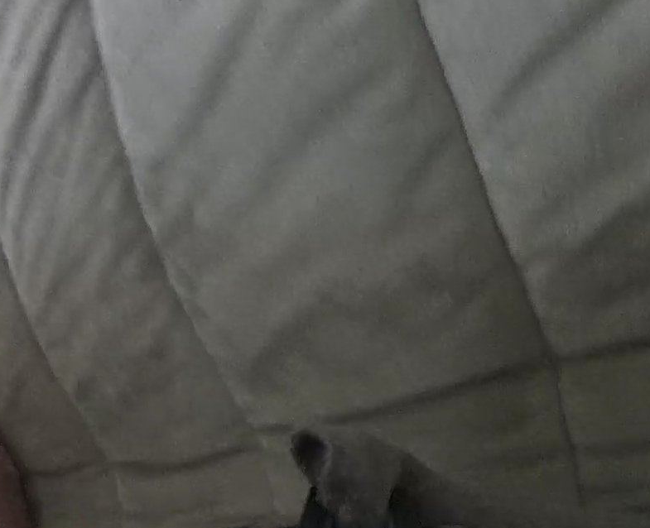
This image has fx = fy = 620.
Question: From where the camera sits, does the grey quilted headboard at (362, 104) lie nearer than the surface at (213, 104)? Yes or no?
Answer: yes

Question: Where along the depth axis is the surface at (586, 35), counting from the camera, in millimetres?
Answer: 147 millimetres

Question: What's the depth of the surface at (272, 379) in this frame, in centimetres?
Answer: 25.2 centimetres

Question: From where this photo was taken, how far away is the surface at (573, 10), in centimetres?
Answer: 14.7 centimetres

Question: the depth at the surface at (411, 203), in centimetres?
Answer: 19.1 centimetres

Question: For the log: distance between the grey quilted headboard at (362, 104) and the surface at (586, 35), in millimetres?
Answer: 73 millimetres

